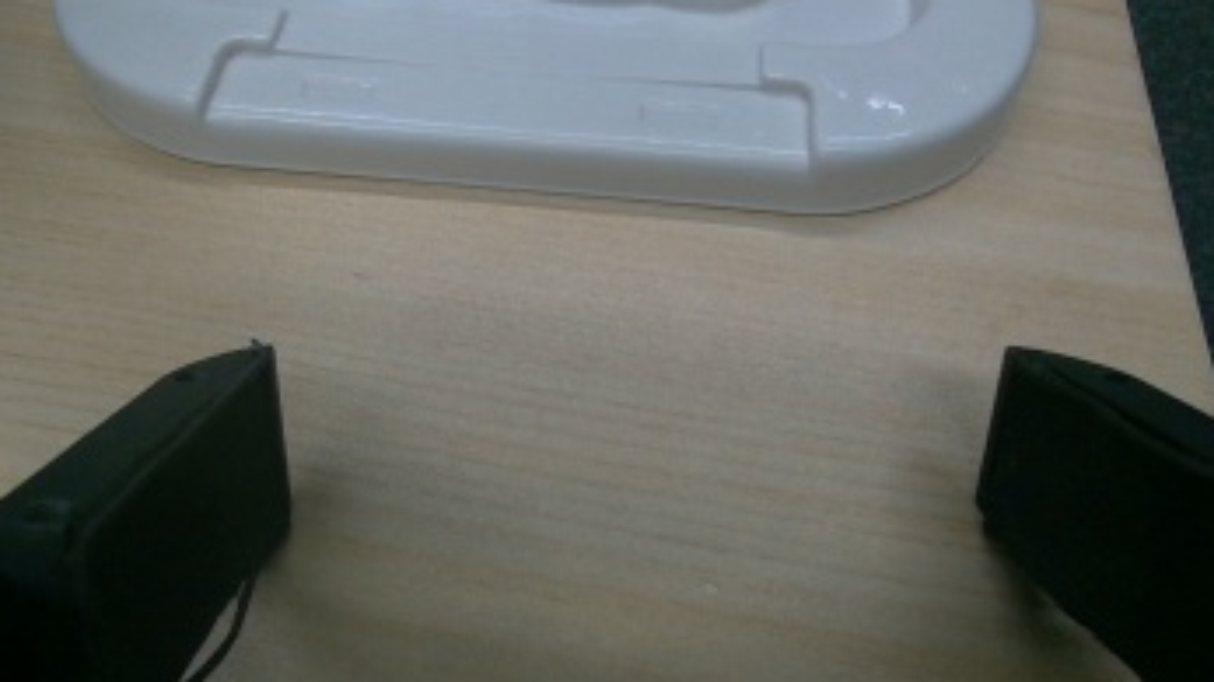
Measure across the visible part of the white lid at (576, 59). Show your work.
Real size ~ 15.0 cm
Opposite edges: (78, 59), (1026, 59)
Size in the image = 1026 - 78 = 948 px
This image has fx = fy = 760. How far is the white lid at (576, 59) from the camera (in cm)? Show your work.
Distance = focal length * real size / size in the image = 760 * 15.0 / 948 = 12.0 cm
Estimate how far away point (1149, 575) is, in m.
0.066
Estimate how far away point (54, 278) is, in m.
0.117
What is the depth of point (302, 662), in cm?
9.2
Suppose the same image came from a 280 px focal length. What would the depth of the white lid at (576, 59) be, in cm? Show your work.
Distance = focal length * real size / size in the image = 280 * 15.0 / 948 = 4.4 cm
